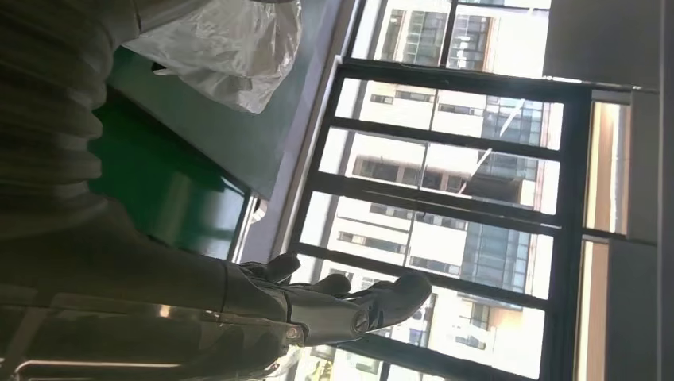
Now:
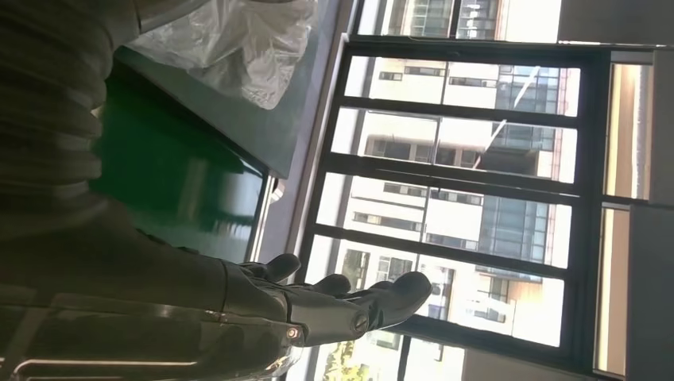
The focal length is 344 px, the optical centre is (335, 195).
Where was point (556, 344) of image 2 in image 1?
[535, 376]
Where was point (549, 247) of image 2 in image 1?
[530, 275]
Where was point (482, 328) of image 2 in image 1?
[462, 356]
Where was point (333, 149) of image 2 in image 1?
[321, 168]
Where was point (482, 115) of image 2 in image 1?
[469, 143]
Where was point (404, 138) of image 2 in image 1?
[392, 160]
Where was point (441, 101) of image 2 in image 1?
[430, 126]
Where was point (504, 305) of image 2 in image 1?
[484, 332]
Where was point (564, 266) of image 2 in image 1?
[545, 296]
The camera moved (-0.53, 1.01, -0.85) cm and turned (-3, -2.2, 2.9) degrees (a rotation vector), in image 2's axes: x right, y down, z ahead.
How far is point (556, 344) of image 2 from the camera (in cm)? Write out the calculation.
Match in image 1: (535, 376)
Lens distortion: small
Without the rotation = (535, 376) rotated by (3, 2.2, -2.9) degrees = (556, 347)
Disparity in y = 347 - 344 = 3 px, too small to triangulate
Depth ~ 166.8 cm
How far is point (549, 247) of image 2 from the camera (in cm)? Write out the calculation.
Match in image 1: (530, 275)
Lens distortion: small
Without the rotation = (530, 275) rotated by (3, 2.2, -2.9) degrees = (549, 247)
Disparity in x = 549 - 549 = 0 px, too small to triangulate
Depth ~ 178.5 cm
